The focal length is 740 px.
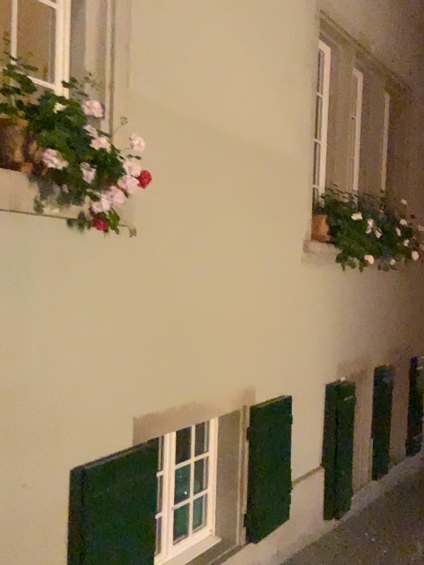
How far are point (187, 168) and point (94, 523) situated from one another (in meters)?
1.79

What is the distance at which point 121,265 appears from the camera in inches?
131

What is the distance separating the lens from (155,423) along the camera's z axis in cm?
363

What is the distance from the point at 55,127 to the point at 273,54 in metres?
2.40

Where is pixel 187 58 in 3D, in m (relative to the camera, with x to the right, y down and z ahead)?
(-0.13, -1.14, 3.74)

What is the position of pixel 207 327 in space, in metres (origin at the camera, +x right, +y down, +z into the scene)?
(-0.02, 0.25, 4.07)

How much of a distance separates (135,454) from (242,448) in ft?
4.38

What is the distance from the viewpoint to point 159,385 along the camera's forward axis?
3675mm

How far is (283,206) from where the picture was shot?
481 cm

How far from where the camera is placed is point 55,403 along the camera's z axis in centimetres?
296

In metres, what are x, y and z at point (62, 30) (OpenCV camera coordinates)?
(-0.64, -1.08, 3.18)

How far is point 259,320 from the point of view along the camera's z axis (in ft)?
15.0

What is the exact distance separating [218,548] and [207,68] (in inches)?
110

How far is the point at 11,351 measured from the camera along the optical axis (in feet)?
8.94

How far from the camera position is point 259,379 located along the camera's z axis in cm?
462

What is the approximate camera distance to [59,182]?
2.71 metres
